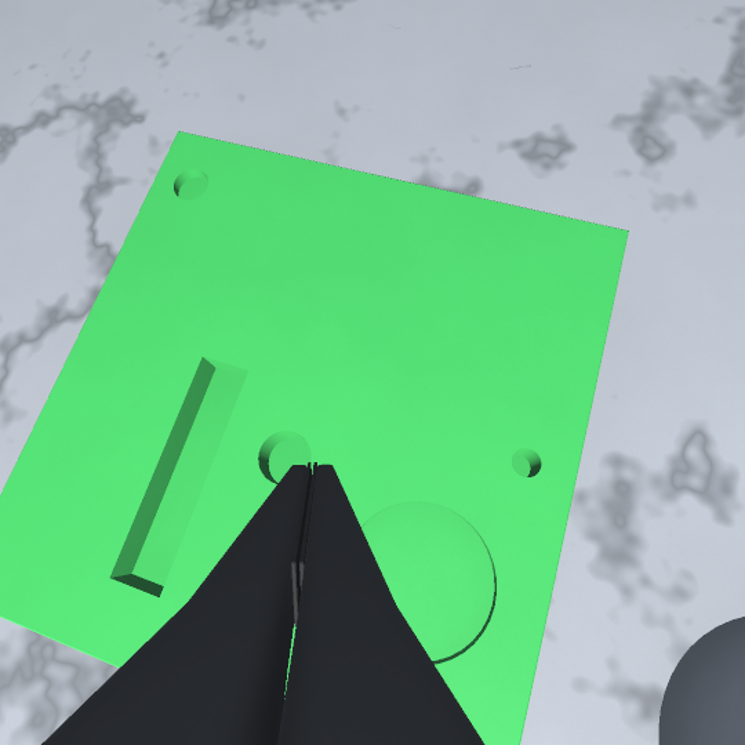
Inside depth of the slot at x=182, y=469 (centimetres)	1.4 centimeters
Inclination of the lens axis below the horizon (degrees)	73 deg
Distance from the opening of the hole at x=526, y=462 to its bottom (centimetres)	1.4 centimeters
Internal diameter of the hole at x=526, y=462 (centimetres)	0.9 centimeters
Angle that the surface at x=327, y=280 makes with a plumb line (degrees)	90 deg
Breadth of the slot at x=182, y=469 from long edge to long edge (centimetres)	1.8 centimeters
